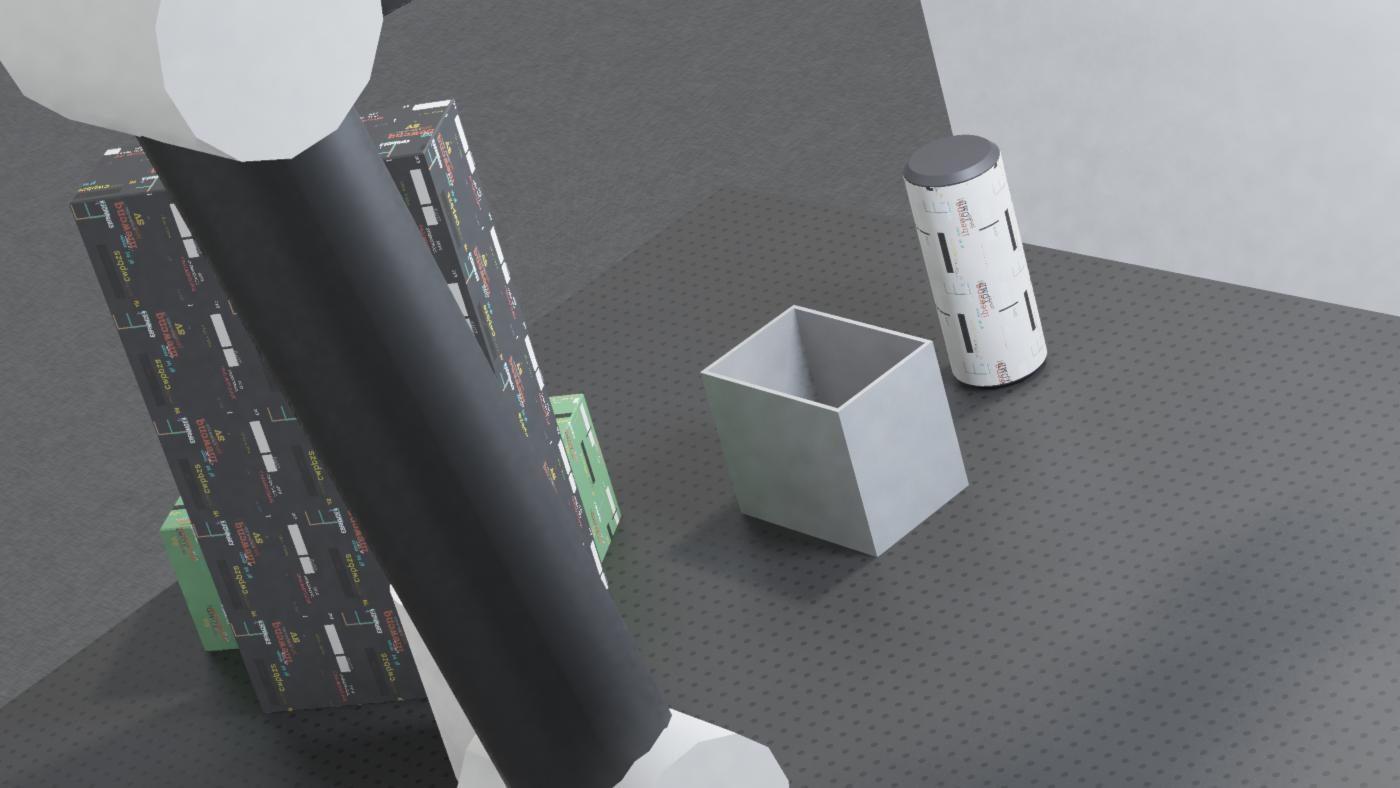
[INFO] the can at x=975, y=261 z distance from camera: 188 centimeters.
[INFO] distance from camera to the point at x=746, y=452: 185 centimeters.
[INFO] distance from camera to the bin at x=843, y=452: 178 centimeters.
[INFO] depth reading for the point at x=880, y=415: 179 centimeters.
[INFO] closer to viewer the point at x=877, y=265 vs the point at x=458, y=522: The point at x=458, y=522.
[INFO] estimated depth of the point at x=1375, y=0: 208 centimeters.
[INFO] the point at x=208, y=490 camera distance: 176 centimeters.
